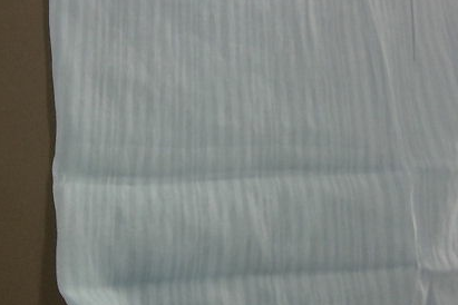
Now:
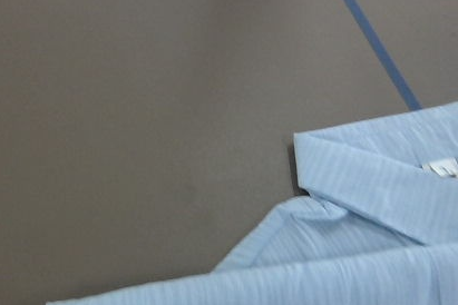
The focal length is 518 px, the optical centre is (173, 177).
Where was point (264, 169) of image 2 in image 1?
out of view
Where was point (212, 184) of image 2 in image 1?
out of view
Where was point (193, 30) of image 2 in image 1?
out of view
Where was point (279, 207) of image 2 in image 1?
out of view
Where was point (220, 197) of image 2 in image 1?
out of view
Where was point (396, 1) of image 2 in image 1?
out of view
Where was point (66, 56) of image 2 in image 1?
out of view
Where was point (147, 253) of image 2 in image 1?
out of view
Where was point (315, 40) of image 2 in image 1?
out of view
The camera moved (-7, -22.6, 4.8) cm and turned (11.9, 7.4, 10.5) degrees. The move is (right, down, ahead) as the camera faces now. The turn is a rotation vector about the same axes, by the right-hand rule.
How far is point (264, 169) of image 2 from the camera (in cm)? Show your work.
Match in image 1: out of view, so can't triangulate
Estimated depth: about 30.6 cm
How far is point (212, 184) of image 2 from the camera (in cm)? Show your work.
Match in image 1: out of view, so can't triangulate
Estimated depth: about 29.5 cm
